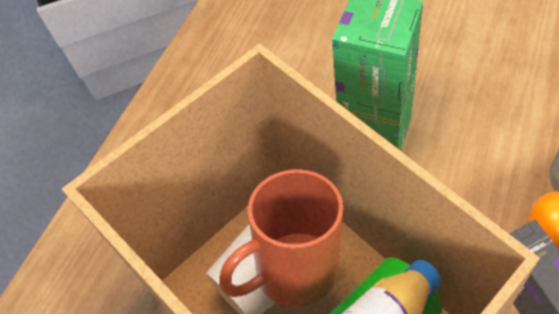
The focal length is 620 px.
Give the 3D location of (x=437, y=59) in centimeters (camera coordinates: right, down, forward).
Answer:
(21.2, -13.0, 80.4)

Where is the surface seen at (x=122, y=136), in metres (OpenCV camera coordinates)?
(-0.189, -0.026, 0.797)

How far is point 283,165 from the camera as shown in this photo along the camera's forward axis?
2.376 ft

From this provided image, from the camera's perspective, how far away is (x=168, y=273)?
0.689 m

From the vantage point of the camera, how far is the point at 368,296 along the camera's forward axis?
48.9 centimetres

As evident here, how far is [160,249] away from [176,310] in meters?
0.211

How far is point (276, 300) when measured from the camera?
557 millimetres

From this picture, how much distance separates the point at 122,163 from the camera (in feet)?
1.712

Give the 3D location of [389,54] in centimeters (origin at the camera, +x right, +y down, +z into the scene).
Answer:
(10.1, -9.5, 56.2)

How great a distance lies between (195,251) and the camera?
701 mm

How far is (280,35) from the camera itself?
2.810 feet

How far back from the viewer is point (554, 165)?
66.7 centimetres

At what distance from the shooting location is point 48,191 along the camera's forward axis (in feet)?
5.700
